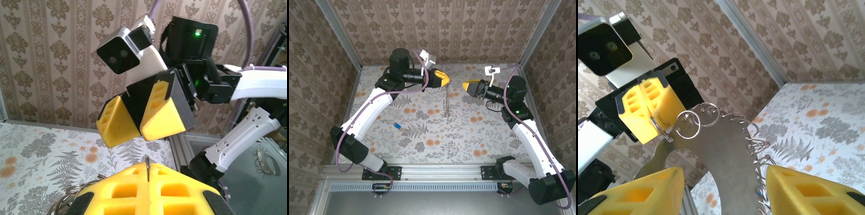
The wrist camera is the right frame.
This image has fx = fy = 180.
1. How far forward is the strap near [726, 147], measured from the fingertips along where the gripper points?
Around 5.9 cm
